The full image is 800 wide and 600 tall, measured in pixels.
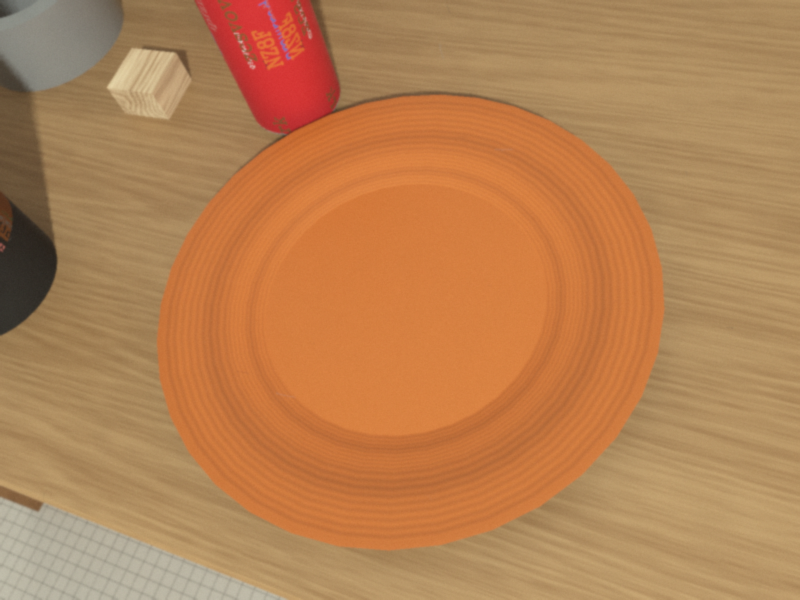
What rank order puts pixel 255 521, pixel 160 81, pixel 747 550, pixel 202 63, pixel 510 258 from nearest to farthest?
pixel 747 550 < pixel 255 521 < pixel 510 258 < pixel 160 81 < pixel 202 63

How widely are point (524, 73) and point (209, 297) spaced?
211 millimetres

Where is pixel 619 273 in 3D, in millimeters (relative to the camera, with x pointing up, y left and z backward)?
(12, -98, -337)

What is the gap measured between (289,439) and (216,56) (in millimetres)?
267

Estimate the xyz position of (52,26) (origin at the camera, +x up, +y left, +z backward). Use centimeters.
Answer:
(16.7, 21.2, -46.0)

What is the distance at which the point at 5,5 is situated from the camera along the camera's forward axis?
0.518 metres

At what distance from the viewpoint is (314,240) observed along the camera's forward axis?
388 millimetres

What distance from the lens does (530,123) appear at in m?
0.384

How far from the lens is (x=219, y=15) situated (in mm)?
356

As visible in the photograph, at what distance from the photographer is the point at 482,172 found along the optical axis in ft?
1.259

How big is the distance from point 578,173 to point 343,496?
18.7 cm

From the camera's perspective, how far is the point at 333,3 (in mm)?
479

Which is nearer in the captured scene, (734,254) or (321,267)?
(734,254)

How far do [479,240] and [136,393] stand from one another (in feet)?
0.601

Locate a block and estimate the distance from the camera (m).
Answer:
(150, 83), 0.442 m

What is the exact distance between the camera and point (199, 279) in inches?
14.88

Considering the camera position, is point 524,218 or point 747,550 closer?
point 747,550

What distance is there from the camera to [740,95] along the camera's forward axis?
387 mm
